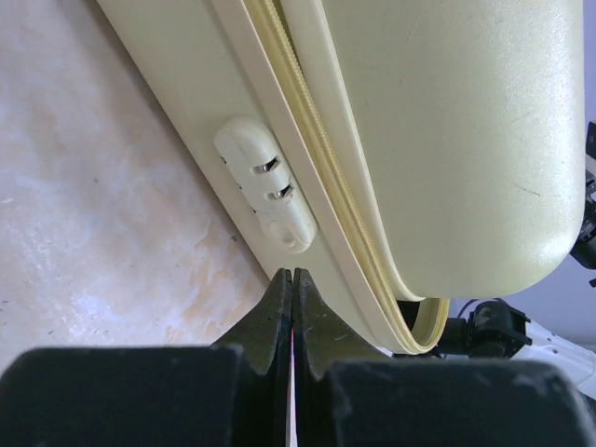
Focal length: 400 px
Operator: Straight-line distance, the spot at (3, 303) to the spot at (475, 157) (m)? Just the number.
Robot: 0.218
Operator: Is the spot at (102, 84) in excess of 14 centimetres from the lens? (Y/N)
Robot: Y
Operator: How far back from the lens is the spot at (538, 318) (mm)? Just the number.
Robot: 969
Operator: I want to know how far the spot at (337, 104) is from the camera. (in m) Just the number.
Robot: 0.177
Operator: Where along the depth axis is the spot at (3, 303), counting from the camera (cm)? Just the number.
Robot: 17.1
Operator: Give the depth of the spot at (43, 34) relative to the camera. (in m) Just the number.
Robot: 0.196
